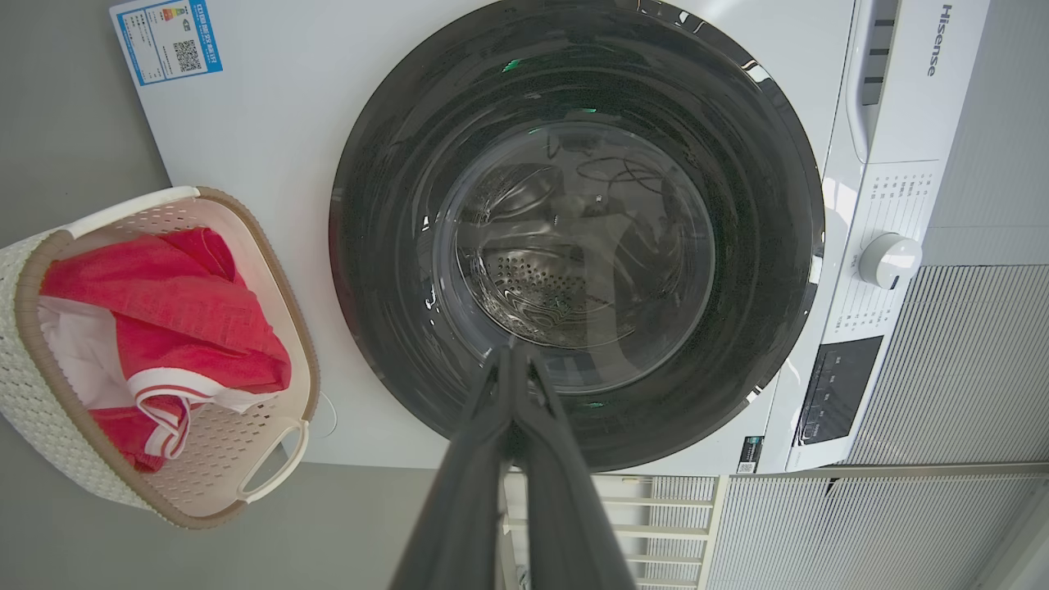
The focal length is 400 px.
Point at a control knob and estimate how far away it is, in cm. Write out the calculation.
Location: (888, 260)
Opposite edges: (863, 251), (916, 270)
Size in the image = √((916 − 863)² + (270 − 251)²) = 56 px
True size ≈ 5.1 cm
Depth = focal length × true size / size in the image = 400 × 5.1 / 56 = 36.4 cm
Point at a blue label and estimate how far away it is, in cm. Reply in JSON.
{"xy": [167, 38], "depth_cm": 35.1}
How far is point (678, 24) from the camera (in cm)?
28.8
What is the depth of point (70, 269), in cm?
26.8
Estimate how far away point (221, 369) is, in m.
0.31
